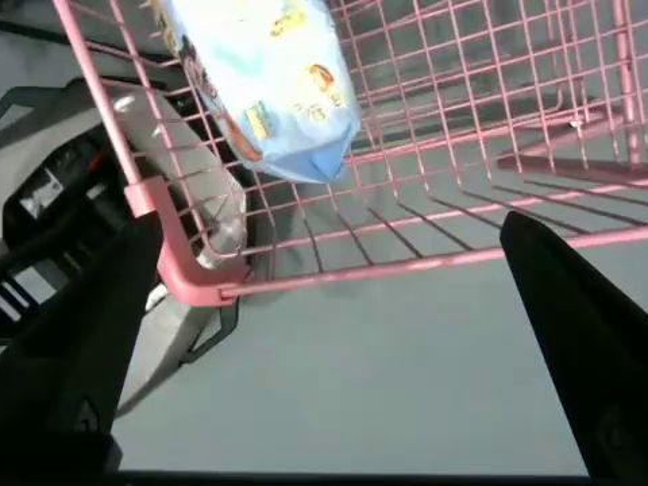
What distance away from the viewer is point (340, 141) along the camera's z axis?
0.251 metres

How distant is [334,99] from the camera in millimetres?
246

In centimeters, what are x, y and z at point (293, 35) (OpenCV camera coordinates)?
(-1.7, -11.4, 24.1)

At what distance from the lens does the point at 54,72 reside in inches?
36.33

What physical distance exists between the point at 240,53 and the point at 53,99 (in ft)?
2.207

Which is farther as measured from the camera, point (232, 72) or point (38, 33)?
point (38, 33)

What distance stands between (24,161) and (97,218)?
165 millimetres

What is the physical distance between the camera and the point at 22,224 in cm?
81.8

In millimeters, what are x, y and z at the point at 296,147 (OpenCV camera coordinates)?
(-16, -54, 247)

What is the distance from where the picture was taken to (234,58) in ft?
0.785

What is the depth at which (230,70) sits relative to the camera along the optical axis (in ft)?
0.786

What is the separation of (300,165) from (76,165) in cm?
68.3

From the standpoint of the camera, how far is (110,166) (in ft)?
2.485

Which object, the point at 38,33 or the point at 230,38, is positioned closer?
the point at 230,38

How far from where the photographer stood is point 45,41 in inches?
35.17

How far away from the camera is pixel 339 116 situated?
248 mm

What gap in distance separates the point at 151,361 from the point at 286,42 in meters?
0.716

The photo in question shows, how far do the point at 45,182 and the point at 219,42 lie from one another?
72.7 cm

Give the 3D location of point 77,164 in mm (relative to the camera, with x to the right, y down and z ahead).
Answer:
(-445, -143, 768)

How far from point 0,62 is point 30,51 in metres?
0.088
